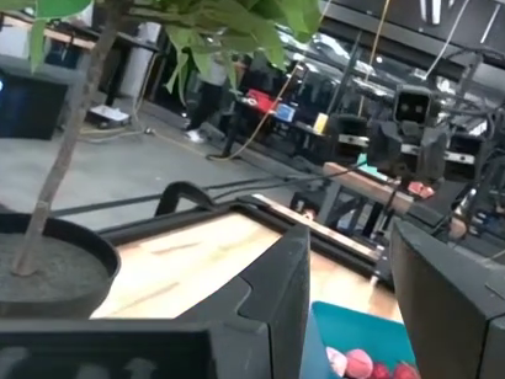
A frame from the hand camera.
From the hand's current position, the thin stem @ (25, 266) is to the left.
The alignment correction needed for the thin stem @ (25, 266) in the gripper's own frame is 20.5 cm left and 9.6 cm down.
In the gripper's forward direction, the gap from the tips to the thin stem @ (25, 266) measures 13.2 cm.
